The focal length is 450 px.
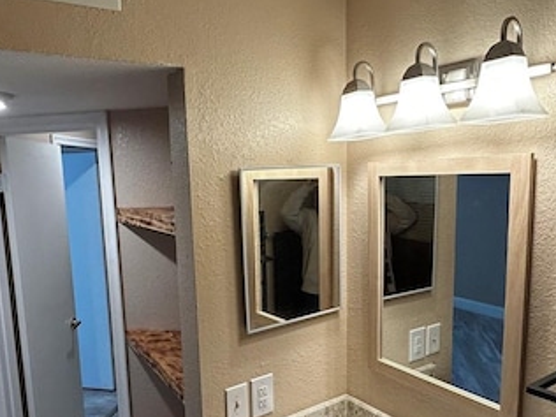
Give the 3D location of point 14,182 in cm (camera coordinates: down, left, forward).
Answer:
(-12, 127, 208)

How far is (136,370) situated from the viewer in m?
1.99

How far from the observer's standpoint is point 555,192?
1.11 metres

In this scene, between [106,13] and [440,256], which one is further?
[440,256]

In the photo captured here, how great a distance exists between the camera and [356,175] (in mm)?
1578

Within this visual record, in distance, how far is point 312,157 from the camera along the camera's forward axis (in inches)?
59.6

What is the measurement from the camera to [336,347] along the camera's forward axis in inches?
63.9

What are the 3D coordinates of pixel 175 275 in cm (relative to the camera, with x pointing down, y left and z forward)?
(31, 48, 200)

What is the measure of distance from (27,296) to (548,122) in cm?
222

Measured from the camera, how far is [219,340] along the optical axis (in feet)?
4.38

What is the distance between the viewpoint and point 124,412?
1991mm

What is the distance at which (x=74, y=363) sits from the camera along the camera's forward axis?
2.58m

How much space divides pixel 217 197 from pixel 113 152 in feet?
2.84

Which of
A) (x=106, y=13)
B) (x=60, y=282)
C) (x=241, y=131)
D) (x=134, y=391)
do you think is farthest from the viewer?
(x=60, y=282)

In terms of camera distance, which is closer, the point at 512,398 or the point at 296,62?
the point at 512,398

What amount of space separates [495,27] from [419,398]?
3.49 feet

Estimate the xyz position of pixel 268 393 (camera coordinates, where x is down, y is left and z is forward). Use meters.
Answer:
(0.62, 0.04, 1.45)

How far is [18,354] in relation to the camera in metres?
2.10

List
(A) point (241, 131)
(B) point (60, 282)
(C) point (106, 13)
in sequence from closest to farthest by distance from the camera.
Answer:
(C) point (106, 13)
(A) point (241, 131)
(B) point (60, 282)

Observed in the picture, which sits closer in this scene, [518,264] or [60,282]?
[518,264]

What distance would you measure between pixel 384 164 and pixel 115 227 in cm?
118

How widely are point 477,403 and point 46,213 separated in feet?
7.14

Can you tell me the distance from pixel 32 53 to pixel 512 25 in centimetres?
107
